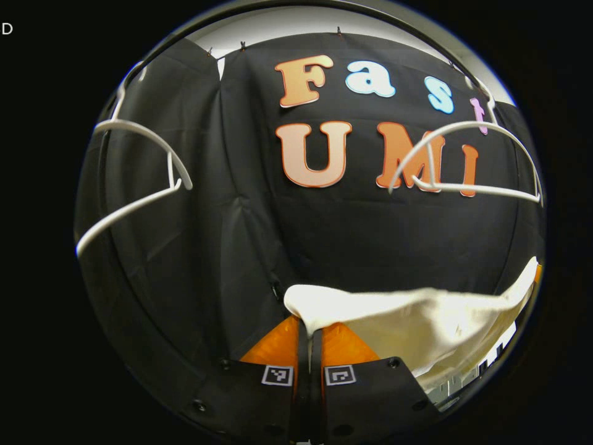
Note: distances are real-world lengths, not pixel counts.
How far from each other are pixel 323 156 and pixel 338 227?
13.52 inches

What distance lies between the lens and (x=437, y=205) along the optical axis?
0.68m

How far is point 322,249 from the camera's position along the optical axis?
0.89 metres

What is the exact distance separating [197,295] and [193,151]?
674 millimetres

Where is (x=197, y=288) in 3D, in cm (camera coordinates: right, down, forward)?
(-42.0, 31.4, 71.5)

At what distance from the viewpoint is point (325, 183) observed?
2.514 feet

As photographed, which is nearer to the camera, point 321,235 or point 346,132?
point 346,132

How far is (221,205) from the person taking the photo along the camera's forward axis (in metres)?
0.85

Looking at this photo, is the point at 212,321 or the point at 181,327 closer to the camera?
the point at 181,327

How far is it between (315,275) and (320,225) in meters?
0.31

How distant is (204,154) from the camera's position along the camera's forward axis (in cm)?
74.3

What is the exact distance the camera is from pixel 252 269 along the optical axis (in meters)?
0.98

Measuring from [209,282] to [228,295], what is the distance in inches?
5.74

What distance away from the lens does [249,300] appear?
0.98m

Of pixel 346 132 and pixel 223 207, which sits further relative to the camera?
pixel 223 207

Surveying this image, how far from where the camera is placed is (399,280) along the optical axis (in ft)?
2.81

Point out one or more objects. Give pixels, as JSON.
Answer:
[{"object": "cream garment", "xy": [427, 315]}]

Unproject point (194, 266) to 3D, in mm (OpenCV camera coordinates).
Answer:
(-422, 202, 714)
